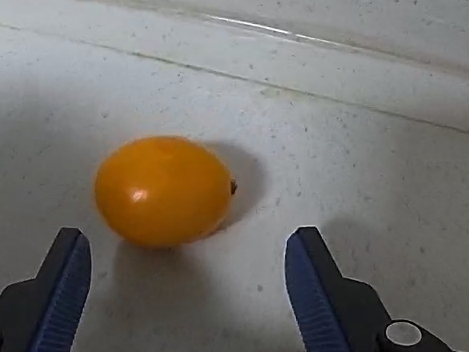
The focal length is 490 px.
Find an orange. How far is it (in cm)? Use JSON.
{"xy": [164, 193], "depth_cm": 12.3}
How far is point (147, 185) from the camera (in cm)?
12.4
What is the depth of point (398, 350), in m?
0.07
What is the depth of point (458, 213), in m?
0.14
